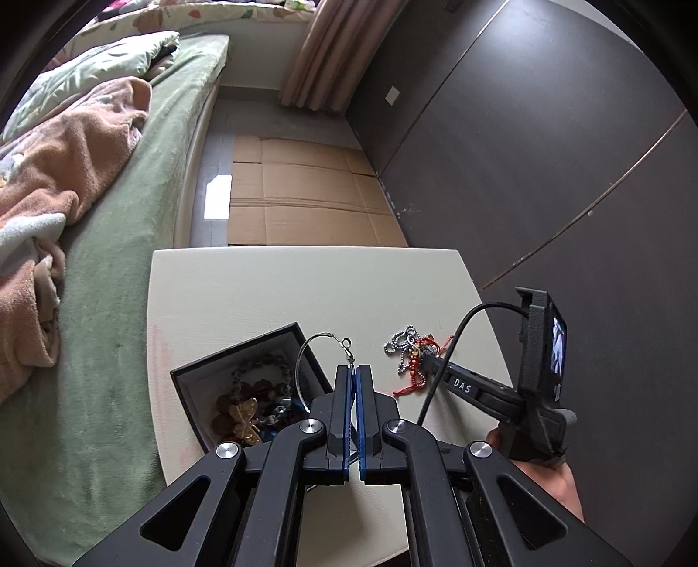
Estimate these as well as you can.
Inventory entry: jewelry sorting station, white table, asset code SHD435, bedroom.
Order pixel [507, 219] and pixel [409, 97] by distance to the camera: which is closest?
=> Pixel [507, 219], it seems.
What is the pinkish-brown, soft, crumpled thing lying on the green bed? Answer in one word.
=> Blanket
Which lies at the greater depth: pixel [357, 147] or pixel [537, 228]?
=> Pixel [357, 147] is further away.
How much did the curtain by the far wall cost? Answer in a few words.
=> Can't tell from the photo.
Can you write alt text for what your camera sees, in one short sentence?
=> A gripper holds a silvery ring-shaped piece over a white table with an open box of jewelry, beside a bed.
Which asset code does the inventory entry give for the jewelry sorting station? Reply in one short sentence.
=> The asset code is SHD435.
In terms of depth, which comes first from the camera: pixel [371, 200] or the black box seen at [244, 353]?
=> the black box seen at [244, 353]
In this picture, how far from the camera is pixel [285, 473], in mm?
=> Approximately 58 millimeters.
